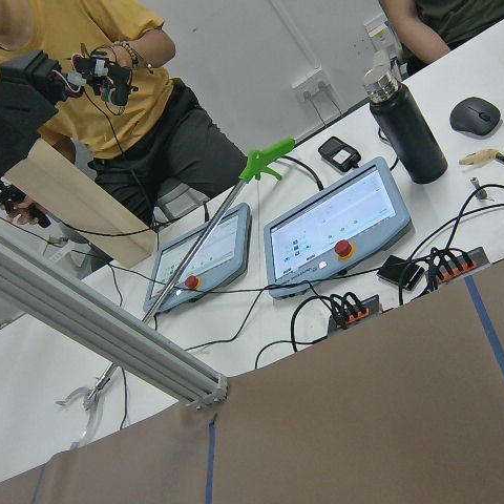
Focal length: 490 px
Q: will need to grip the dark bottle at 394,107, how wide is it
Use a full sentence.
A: To grasp the dark bottle at 394,107, the gripper must open about 6.6cm.
